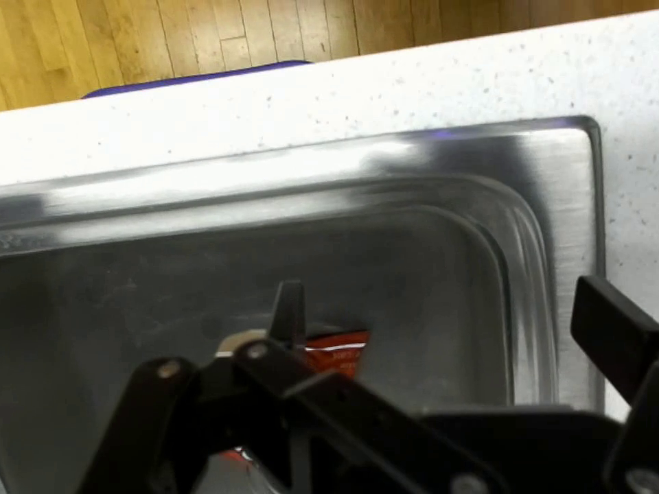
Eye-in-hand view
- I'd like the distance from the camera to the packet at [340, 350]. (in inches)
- 16.9 inches.
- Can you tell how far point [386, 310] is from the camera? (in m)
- 0.427 meters.
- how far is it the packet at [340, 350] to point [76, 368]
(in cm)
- 23.4 centimeters.
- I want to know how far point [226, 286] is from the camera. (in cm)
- 44.1 centimeters.
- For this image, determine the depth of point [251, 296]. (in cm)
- 44.1 centimeters.
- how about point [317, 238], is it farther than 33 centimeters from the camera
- Yep.
